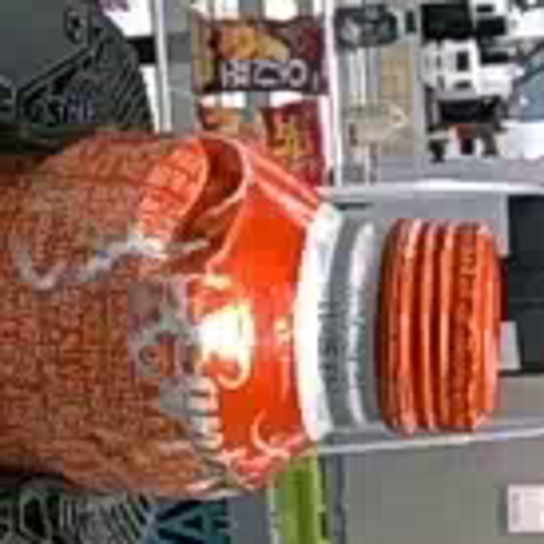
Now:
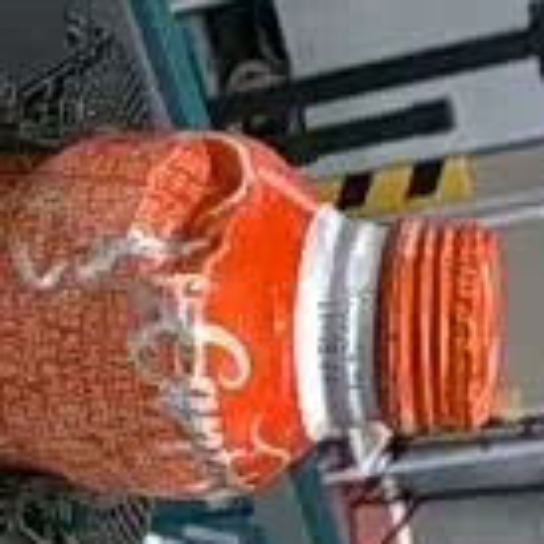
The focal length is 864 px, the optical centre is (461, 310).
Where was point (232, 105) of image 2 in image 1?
hidden
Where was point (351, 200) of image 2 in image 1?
hidden
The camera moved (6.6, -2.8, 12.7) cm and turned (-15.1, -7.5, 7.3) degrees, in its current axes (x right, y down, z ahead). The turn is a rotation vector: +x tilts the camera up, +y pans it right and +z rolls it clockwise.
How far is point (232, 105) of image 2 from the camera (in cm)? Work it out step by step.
In image 1: hidden, so can't triangulate
Depth ≈ 137.7 cm
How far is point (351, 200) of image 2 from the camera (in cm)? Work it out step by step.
In image 1: hidden, so can't triangulate
Depth ≈ 221.8 cm
